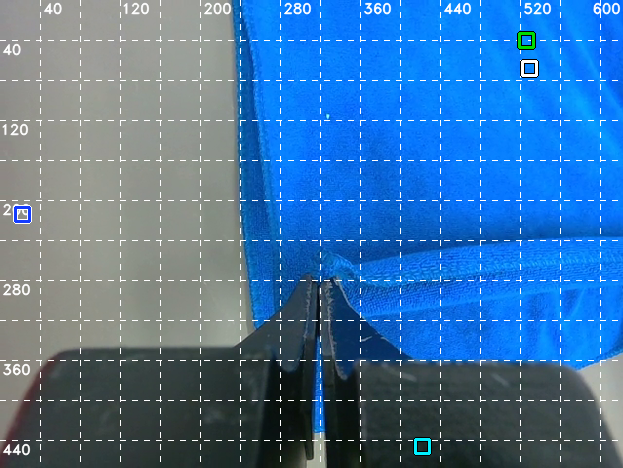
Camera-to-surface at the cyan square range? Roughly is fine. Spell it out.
twenty-nine millimetres
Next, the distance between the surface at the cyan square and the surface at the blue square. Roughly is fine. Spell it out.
two hundred five millimetres
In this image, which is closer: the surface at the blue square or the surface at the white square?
the surface at the blue square
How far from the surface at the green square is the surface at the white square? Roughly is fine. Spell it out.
nineteen millimetres
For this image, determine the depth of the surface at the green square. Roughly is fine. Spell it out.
two hundred forty-five millimetres
